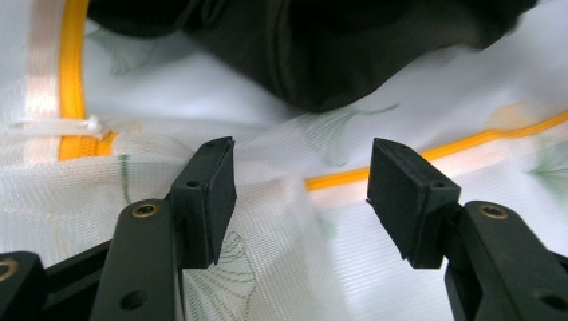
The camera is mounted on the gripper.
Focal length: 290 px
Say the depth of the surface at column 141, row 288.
0.05 metres.
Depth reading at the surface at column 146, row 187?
0.13 metres.
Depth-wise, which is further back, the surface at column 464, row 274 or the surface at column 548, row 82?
The surface at column 548, row 82.
